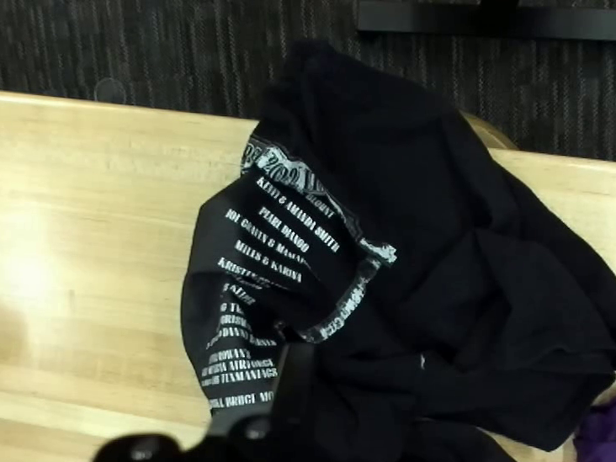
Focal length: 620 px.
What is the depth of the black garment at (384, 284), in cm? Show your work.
Physical size ≈ 30.6 cm
Opposite edges: (218, 193), (592, 399)
Size in pixels = √((592 − 218)² + (399 − 193)²) = 427 px
Depth = focal length × physical size / size in pixels = 620 × 30.6 / 427 = 44.4 cm
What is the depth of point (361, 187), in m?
0.422
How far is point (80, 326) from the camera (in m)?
0.542
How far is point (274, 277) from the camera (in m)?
0.427
